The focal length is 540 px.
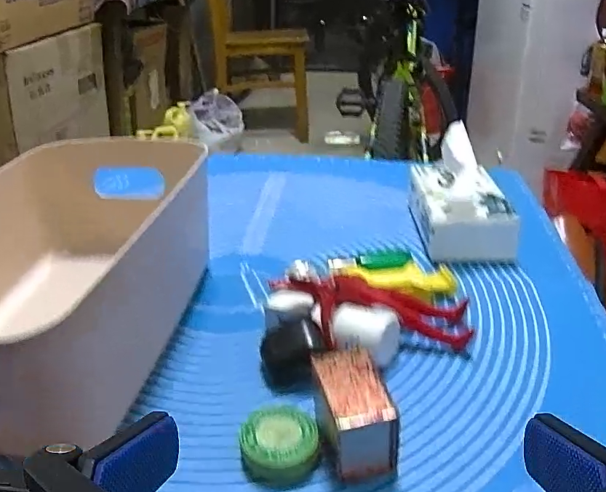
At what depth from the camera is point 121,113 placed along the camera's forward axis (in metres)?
1.490

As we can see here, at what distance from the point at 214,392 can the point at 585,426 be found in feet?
0.876

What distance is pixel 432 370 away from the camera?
0.392 meters

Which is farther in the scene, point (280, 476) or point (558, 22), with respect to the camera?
point (558, 22)

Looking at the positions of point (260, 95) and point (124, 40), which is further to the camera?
point (260, 95)

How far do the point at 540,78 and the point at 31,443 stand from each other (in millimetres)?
1589

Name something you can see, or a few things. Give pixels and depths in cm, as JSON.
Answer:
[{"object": "chair", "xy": [254, 52], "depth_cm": 209.7}]

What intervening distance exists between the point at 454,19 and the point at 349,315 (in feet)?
6.952

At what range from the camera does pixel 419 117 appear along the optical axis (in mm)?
1226

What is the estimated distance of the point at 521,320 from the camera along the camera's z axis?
442 millimetres

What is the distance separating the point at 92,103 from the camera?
52.31 inches

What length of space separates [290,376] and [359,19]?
10.715ft

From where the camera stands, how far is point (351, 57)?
335.2 centimetres

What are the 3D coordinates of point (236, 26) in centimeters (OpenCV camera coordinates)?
(-37.4, -117.4, 273.4)

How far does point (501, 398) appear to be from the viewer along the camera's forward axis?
361 millimetres

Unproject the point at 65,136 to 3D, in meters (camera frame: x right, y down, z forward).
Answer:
(-0.585, -0.275, 1.229)

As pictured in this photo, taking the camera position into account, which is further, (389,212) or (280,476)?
(389,212)

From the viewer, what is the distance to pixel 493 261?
1.726 ft
